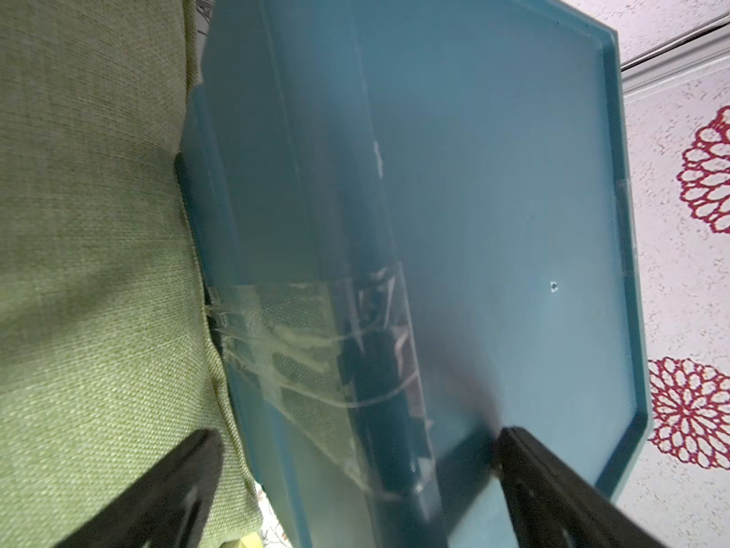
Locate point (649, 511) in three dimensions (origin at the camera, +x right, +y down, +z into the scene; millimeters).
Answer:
(541, 421, 580)

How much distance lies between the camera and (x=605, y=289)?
0.482ft

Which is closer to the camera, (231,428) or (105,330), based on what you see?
(105,330)

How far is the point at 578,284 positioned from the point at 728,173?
1.941ft

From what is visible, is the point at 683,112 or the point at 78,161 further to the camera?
the point at 683,112

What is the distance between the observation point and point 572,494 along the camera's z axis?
67 millimetres

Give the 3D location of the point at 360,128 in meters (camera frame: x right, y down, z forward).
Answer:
(-0.001, -0.027, 0.060)

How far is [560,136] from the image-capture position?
0.124m

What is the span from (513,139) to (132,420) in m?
0.185

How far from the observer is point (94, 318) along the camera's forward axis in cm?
12.1

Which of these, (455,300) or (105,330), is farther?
(105,330)

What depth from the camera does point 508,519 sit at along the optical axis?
0.309 feet

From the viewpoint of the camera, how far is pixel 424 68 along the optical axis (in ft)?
0.252

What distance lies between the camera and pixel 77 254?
118 mm

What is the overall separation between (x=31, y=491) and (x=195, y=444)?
77 mm

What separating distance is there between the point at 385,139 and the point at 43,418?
0.145m

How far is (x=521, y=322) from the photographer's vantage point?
10.4cm
